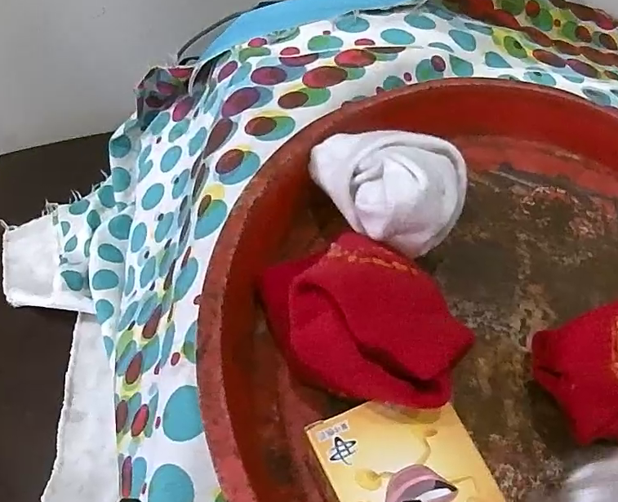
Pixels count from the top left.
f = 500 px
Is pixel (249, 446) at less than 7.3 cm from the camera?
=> nope
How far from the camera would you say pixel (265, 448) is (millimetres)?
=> approximately 176 mm
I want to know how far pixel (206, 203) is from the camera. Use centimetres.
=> approximately 26.3 cm
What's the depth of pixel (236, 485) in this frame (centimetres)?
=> approximately 13.7 cm
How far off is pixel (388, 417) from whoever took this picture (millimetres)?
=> approximately 157 mm
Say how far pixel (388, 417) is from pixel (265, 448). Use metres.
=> approximately 0.051 m
